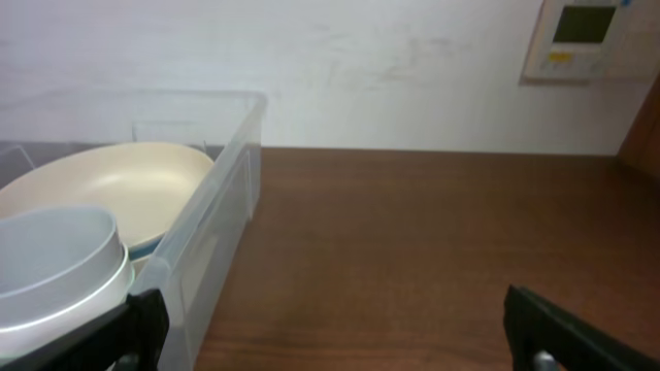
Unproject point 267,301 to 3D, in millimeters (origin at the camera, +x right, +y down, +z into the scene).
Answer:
(-55, 109, 310)

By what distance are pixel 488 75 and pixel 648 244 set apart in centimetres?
32.1

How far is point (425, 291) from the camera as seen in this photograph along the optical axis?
32.6 centimetres

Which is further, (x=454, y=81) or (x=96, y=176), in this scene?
(x=454, y=81)

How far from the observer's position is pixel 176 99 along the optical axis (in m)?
0.433

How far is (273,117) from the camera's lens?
602 mm

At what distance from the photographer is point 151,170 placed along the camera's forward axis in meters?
0.413

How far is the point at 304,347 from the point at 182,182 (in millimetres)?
242

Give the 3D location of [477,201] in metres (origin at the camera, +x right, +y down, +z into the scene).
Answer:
(0.214, 0.025, 0.473)

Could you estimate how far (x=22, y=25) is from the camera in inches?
20.77

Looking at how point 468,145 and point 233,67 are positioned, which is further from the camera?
point 468,145

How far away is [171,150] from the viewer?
0.405 m

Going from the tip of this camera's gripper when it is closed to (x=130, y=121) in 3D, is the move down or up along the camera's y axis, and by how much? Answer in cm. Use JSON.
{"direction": "up", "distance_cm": 12.0}

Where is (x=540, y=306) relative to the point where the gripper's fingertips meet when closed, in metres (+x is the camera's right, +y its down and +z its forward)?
(0.049, -0.007, -0.019)

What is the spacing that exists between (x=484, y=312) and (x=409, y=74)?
0.396 m

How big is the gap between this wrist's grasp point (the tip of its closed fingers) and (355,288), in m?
0.244

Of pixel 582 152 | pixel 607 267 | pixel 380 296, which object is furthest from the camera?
pixel 582 152

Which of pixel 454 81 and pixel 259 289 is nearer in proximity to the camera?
pixel 259 289

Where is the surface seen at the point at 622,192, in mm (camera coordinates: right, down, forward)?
(452, 12, 507)

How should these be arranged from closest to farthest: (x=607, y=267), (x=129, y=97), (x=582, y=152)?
(x=607, y=267) → (x=129, y=97) → (x=582, y=152)

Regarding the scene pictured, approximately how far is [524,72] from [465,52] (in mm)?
107

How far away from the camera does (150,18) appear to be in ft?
1.709

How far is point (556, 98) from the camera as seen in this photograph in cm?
57.2

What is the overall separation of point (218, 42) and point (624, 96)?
2.262ft

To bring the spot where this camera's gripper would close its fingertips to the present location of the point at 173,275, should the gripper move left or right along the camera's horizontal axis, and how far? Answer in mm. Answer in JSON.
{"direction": "left", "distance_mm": 77}

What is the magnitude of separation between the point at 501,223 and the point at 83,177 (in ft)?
1.683

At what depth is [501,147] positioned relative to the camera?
623 mm
